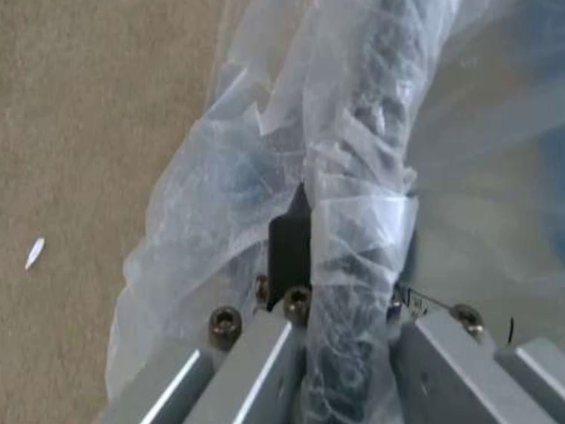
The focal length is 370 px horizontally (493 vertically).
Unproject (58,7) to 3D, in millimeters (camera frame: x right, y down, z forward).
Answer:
(-272, -186, 440)

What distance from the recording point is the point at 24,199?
409mm

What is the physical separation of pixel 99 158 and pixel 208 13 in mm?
200

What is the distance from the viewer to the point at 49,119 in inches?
16.74

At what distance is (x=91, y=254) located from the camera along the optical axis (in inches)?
16.67

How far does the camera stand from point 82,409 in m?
0.404

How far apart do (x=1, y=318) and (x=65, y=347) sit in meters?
0.069

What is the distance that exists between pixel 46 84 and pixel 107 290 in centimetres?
19.6

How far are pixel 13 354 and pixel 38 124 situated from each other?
19.5 centimetres

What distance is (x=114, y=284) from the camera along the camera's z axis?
427 mm

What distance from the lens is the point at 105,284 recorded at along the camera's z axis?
424 millimetres

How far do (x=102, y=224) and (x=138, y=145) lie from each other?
0.272 feet

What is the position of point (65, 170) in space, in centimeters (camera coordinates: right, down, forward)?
(-25.3, -3.7, 42.5)

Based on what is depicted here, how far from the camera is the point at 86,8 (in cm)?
44.9

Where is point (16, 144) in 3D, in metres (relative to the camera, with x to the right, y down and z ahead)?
(-0.303, -0.058, 0.412)

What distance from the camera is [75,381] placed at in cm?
40.5

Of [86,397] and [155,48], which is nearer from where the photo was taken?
[86,397]

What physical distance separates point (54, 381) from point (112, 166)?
0.192m

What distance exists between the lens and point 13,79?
41.7 cm
